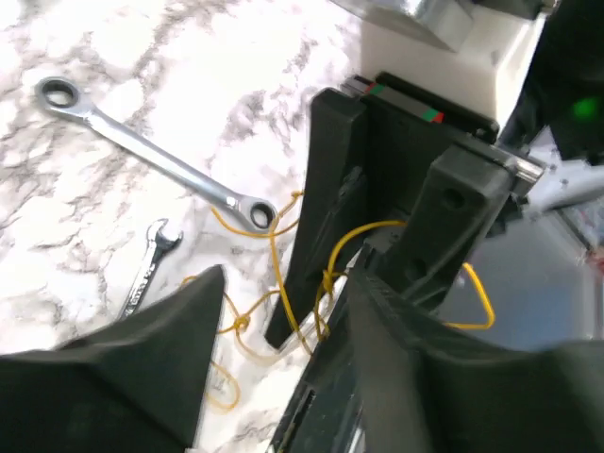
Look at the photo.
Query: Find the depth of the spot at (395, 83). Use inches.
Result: 5.6
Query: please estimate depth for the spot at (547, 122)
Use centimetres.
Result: 17.8
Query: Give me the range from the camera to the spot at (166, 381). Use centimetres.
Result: 8.6
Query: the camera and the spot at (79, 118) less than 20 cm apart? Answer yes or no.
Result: No
